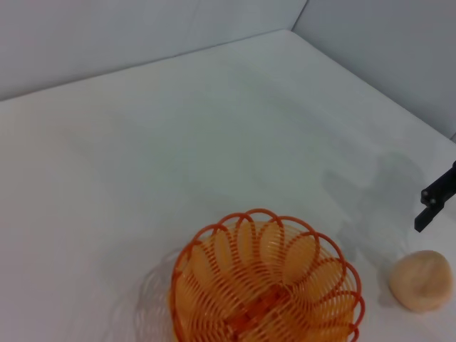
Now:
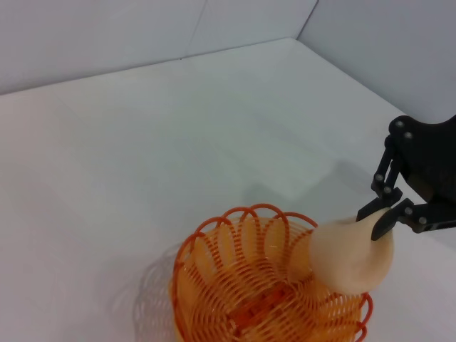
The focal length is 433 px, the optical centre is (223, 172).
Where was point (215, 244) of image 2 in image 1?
[212, 250]
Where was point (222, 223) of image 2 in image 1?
[218, 229]
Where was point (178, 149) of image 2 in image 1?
[175, 151]
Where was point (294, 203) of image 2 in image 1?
[289, 203]
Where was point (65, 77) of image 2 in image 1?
[61, 80]
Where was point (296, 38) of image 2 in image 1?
[291, 29]
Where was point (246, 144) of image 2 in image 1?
[241, 144]
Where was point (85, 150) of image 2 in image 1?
[83, 156]
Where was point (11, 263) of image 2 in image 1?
[14, 275]
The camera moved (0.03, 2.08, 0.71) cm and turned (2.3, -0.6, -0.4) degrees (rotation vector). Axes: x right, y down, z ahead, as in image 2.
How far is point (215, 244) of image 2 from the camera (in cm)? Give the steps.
Same point in image 1: (212, 250)
Lens distortion: small
With the camera's turn undone = (212, 250) rotated by (-2.3, 0.6, 0.4) degrees = (216, 268)
Shift in y = 268 - 244 = 24 px
Pixels from centre = 268 - 172 = 96 px
Depth = (focal length · move down - pixels from centre · move ahead) / shift = (433 · 2.08 - 96 · 0.71) / 24 = (900.64 - 68.16) / 24 = 832.48 / 24 = 34.7 cm
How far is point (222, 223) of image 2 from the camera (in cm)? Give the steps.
Same point in image 1: (218, 229)
Lens distortion: small
With the camera's turn undone = (218, 229) rotated by (-2.3, 0.6, 0.4) degrees = (222, 247)
Shift in y = 247 - 223 = 24 px
Pixels from centre = 247 - 172 = 75 px
Depth = (focal length · move down - pixels from centre · move ahead) / shift = (433 · 2.08 - 75 · 0.71) / 24 = (900.64 - 53.25) / 24 = 847.39 / 24 = 35.3 cm
